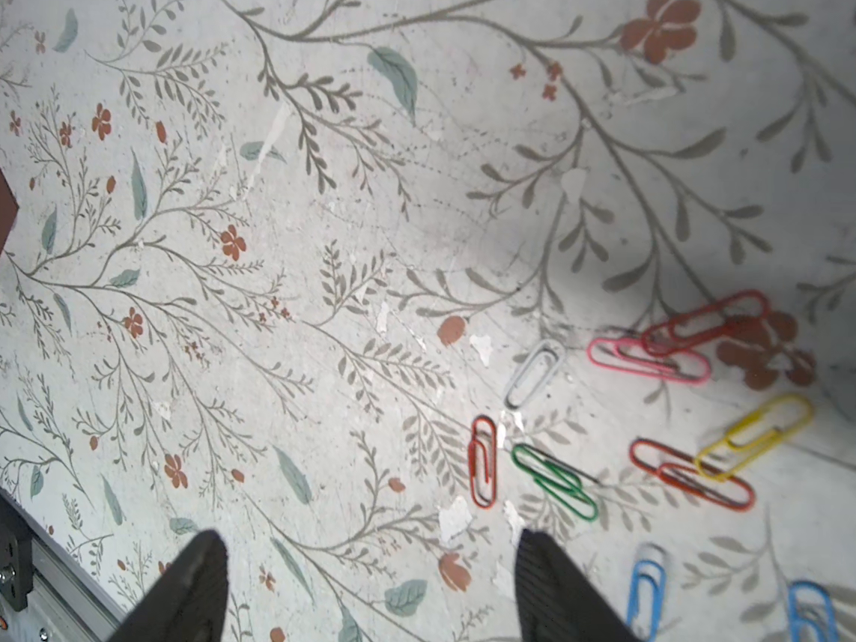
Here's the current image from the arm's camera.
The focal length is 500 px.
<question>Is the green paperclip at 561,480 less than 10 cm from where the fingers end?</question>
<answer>Yes.</answer>
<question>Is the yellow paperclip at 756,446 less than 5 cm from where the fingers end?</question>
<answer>No.</answer>
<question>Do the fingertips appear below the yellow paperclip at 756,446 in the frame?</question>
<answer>Yes.</answer>
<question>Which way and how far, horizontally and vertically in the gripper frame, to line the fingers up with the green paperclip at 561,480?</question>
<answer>5.3 cm right, 2.9 cm down.</answer>
